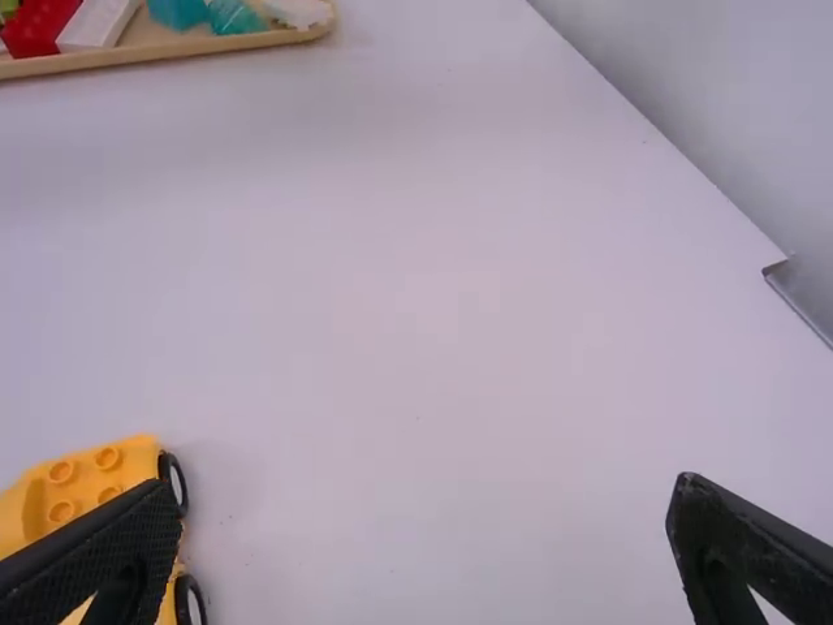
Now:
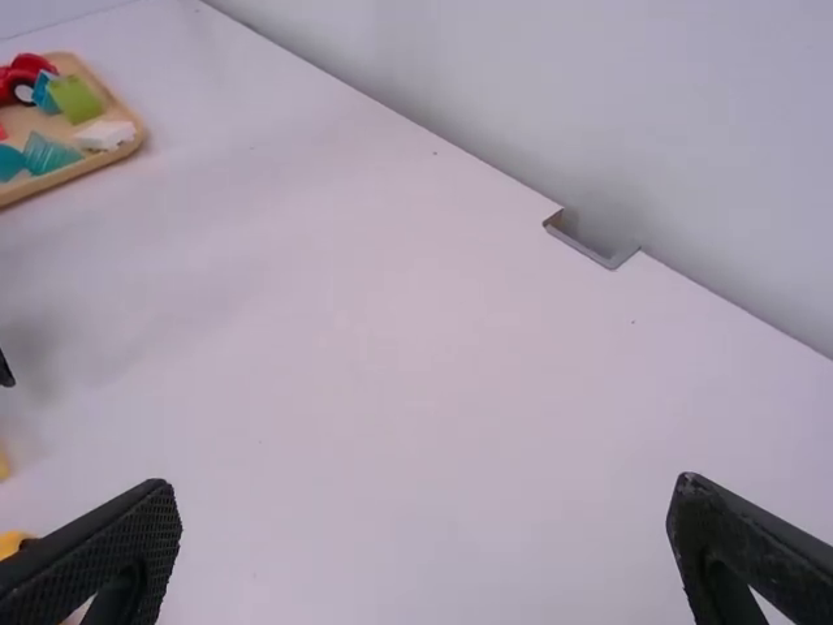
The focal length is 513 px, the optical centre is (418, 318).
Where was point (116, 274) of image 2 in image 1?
[281, 172]
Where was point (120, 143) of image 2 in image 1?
[312, 25]
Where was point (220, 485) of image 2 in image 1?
[359, 458]
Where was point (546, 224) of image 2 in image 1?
[766, 273]
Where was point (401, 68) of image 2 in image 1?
[637, 35]
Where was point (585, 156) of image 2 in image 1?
out of view
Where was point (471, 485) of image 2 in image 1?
[640, 561]
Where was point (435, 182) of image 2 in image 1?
[646, 182]
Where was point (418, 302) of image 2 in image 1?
[609, 319]
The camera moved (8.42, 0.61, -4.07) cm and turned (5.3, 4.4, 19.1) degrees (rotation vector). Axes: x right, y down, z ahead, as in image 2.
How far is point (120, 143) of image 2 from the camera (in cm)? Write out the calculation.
In image 1: (312, 25)
Lens distortion: small
Without the rotation = (312, 25) rotated by (-5.3, -4.4, -19.1) degrees = (195, 133)
Disparity in x = 195 − 120 = 75 px
Pixels from centre = 195 − 418 = -223 px
Depth = (focal length × move right − pixels from centre × move ahead) / disparity = (513 × 8.42 − (-223) × (-4.07)) / 75 = (4319.46 − 907.61) / 75 = 3411.85 / 75 = 45.5 cm
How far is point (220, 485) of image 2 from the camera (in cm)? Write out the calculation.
In image 1: (359, 458)
Lens distortion: small
Without the rotation = (359, 458) rotated by (-5.3, -4.4, -19.1) degrees = (376, 530)
Disparity in x = 376 − 220 = 156 px
Pixels from centre = 376 − 418 = -42 px
Depth = (focal length × move right − pixels from centre × move ahead) / disparity = (513 × 8.42 − (-42) × (-4.07)) / 156 = (4319.46 − 170.94) / 156 = 4148.52 / 156 = 26.6 cm
